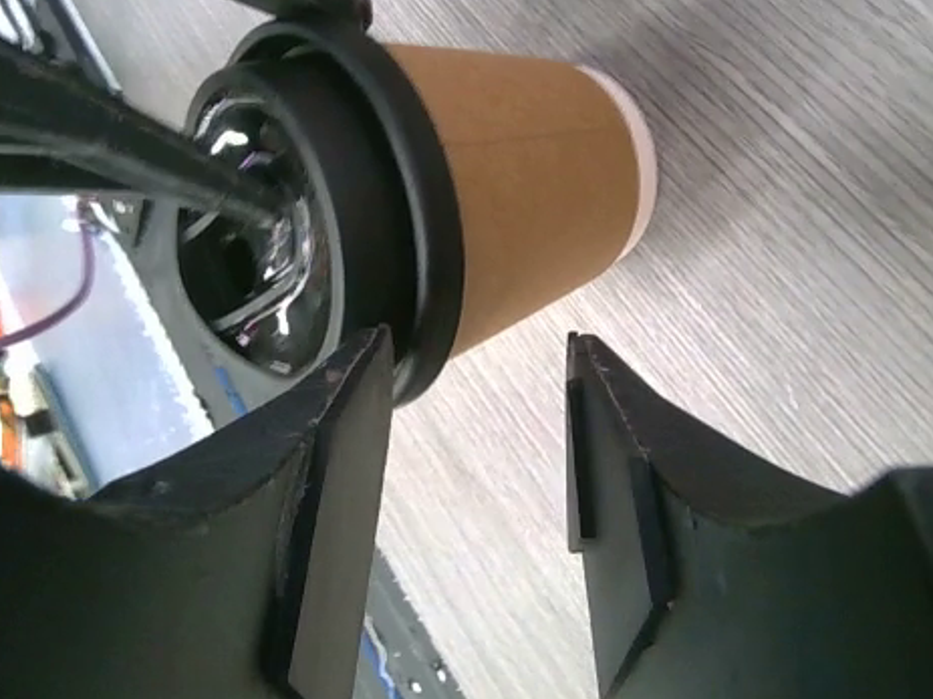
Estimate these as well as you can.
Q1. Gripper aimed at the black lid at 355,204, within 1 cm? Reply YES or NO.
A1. NO.

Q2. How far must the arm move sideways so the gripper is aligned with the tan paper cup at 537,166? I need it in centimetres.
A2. right 1.3

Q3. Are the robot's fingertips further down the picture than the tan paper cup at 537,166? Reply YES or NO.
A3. YES.

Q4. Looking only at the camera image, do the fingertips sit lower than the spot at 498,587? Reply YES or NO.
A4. NO.

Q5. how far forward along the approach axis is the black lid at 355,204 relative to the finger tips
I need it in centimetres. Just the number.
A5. 1.6

